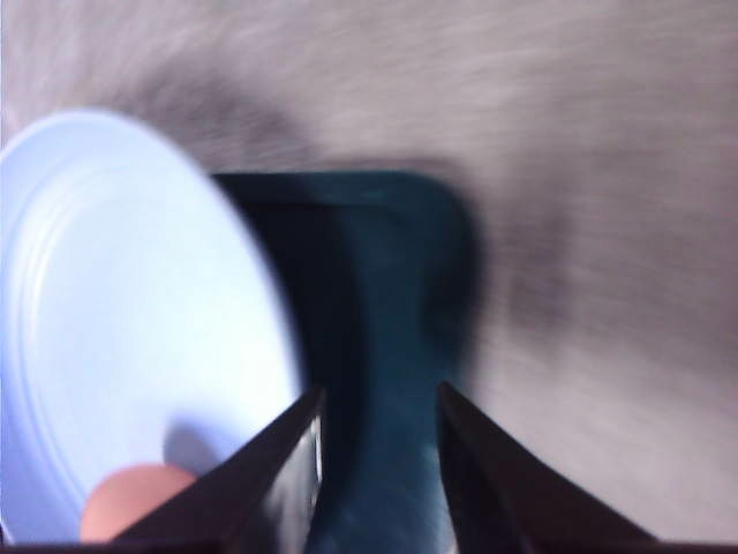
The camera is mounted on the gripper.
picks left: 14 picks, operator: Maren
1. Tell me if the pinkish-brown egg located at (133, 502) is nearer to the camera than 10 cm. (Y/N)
N
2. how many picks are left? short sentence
There are 14 picks left.
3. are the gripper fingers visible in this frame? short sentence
Yes, the gripper fingers are visible.
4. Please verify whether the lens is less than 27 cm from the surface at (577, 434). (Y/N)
Y
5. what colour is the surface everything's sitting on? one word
Grey
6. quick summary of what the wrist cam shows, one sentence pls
A blurry close-up of a pale plate with a rounded pinkish-brown object at its lower edge, next to a dark tray on a greyish surface, with two black gripper fingers at the bottom.
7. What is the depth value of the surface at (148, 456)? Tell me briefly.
Depth: 22.2 cm.
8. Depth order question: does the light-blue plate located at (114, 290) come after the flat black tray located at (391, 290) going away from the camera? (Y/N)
Y
